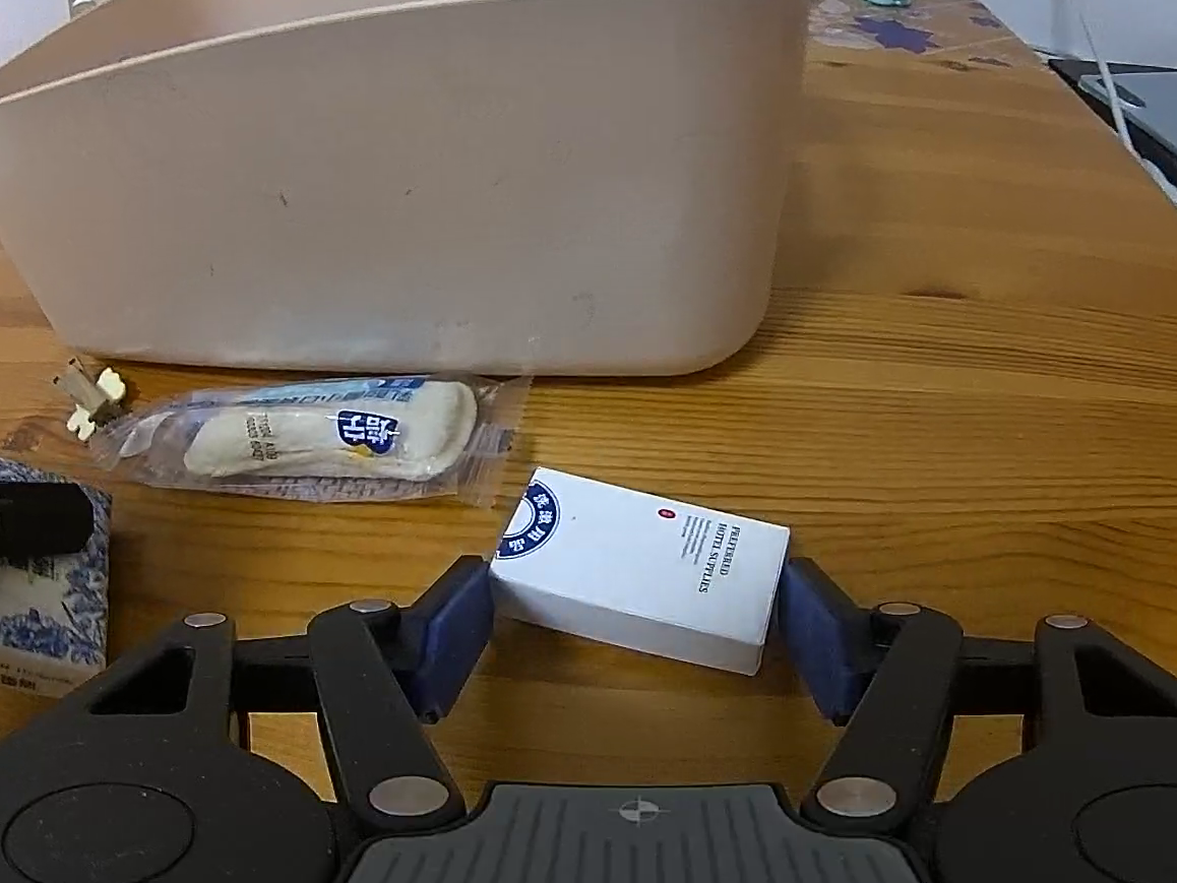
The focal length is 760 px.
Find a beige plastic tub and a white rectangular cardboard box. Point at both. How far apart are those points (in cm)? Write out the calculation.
Beige plastic tub: pixel (398, 175), depth ≈ 16.4 cm
White rectangular cardboard box: pixel (642, 566), depth ≈ 14.1 cm
Difference across the image ≈ 10.0 cm
Depth difference = 16.4 - 14.1 = 2.3 cm
Distance = √(difference across the image² + depth difference²) = √(10.0² + 2.3²) = 10.3 cm
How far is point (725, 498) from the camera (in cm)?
19.6
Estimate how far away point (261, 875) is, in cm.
4.4
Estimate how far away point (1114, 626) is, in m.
0.16
